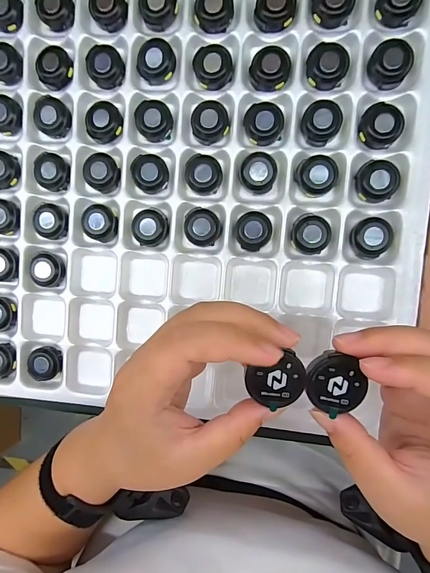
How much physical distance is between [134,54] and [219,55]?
6.8cm

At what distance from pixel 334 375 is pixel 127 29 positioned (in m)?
0.306

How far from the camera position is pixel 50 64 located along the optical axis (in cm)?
30.8

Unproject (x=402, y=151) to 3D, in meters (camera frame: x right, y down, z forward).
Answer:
(0.137, -0.096, 0.289)

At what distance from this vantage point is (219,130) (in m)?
0.300

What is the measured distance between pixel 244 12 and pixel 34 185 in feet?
0.704

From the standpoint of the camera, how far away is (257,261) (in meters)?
0.298

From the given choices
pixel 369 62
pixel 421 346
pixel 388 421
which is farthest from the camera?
pixel 369 62

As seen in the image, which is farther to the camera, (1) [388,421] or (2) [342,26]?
(2) [342,26]

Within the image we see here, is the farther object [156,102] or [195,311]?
[156,102]

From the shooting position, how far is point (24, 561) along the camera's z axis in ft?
0.806

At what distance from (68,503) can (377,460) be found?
19.0 cm

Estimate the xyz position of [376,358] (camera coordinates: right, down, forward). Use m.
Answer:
(0.070, 0.034, 0.160)

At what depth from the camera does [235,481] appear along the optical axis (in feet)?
1.072

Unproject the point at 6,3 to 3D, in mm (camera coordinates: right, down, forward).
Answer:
(-173, -228, 314)

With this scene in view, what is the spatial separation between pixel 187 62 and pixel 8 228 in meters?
0.201

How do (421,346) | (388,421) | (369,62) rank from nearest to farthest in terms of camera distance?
(421,346) < (388,421) < (369,62)

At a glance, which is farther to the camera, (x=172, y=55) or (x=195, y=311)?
(x=172, y=55)

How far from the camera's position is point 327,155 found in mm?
296

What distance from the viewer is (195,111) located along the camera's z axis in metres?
0.301

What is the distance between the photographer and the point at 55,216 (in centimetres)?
30.7

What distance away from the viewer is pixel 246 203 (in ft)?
0.983

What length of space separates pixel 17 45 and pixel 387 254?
0.346 meters
